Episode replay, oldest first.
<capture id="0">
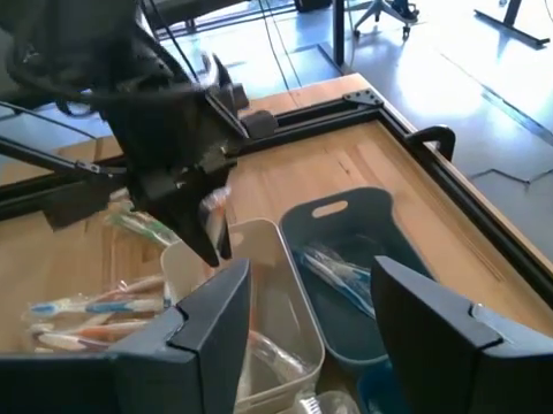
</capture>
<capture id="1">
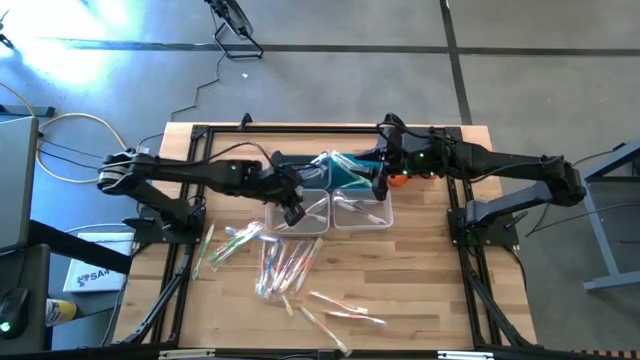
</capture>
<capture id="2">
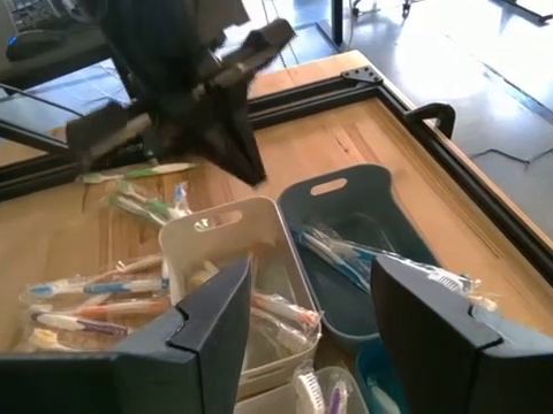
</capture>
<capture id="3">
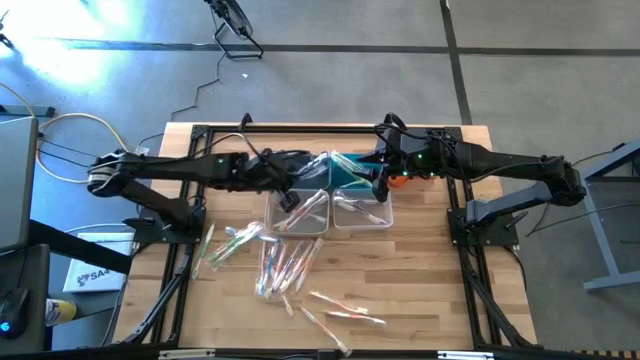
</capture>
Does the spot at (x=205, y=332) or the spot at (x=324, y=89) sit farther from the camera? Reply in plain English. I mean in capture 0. I'd go with the spot at (x=324, y=89).
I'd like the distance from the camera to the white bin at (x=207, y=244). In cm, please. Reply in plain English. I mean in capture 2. Depth: 45.9 cm.
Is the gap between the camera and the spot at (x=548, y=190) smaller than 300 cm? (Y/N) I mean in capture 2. Y
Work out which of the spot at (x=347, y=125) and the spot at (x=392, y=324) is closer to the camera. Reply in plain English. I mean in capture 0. The nearer one is the spot at (x=392, y=324).
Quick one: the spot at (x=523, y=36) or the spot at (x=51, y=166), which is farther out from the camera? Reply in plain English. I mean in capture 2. That's the spot at (x=523, y=36).
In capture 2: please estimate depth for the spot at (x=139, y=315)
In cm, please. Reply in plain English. About 43.3 cm.
